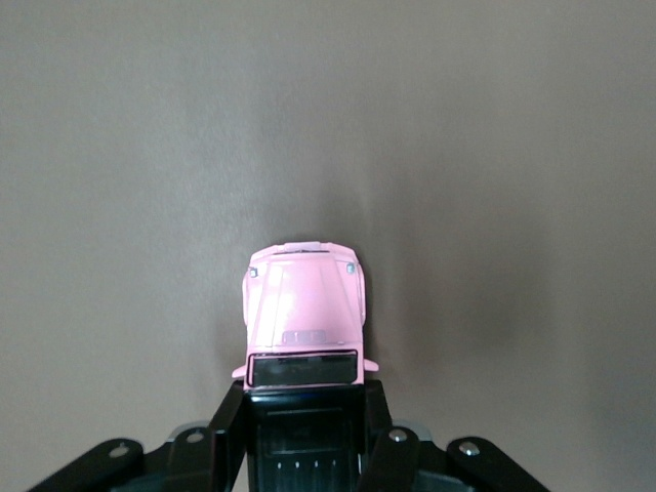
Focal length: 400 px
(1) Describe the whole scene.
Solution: A pink and black toy vehicle sits between the black jaws of a gripper at the bottom of the view. Behind it is a plain, greyish surface with soft shadows and nothing else on it.
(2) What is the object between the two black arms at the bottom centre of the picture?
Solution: It is a toy car.
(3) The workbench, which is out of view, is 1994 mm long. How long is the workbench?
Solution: The workbench is 1994 mm long.
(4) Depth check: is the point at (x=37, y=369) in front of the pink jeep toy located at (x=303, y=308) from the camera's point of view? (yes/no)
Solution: no
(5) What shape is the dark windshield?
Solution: It is roughly rectangular.
